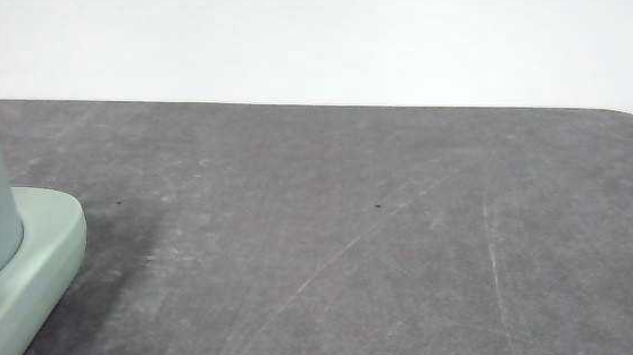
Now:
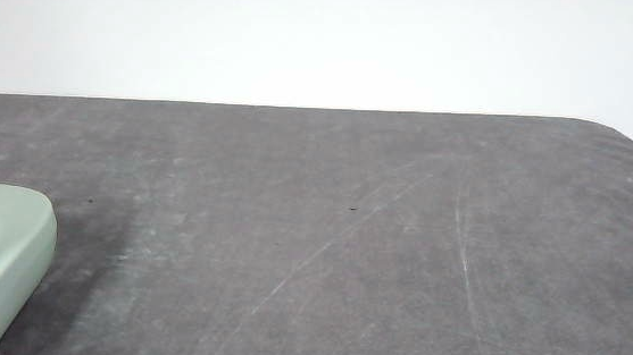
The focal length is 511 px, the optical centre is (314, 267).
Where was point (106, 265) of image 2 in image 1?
[134, 266]
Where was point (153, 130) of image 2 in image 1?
[179, 132]
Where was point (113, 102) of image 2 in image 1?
[139, 105]
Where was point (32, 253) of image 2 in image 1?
[63, 254]
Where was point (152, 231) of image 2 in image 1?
[179, 232]
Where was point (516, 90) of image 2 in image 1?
[544, 81]
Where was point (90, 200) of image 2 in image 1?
[118, 201]
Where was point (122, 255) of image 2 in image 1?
[150, 256]
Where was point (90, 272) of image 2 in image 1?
[119, 273]
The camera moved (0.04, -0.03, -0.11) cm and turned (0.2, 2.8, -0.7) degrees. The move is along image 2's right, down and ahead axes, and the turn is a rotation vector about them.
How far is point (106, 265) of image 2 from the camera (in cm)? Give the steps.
Match in image 1: (134, 266)
Lens distortion: small
With the camera's turn undone = (134, 266) rotated by (-0.2, -2.8, 0.7) degrees = (105, 265)
Parallax in x = 105 - 106 = -1 px, too small to triangulate
Estimated depth ≈ 36.0 cm
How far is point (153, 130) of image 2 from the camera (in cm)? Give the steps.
Match in image 1: (179, 132)
Lens distortion: small
With the camera's turn undone = (179, 132) rotated by (-0.2, -2.8, 0.7) degrees = (154, 130)
Parallax in x = 154 - 153 = 1 px, too small to triangulate
Estimated depth ≈ 58.1 cm
